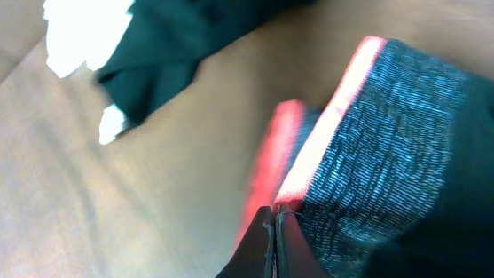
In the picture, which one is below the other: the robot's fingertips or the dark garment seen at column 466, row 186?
The robot's fingertips

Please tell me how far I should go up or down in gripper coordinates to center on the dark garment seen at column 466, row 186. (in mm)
40 down

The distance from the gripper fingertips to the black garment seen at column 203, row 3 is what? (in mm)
285

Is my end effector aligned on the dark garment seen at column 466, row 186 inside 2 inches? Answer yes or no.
No

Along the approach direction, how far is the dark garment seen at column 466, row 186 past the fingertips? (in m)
0.076

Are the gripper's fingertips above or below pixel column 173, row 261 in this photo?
Above

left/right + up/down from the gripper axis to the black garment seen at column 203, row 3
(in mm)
80 left, 58 up

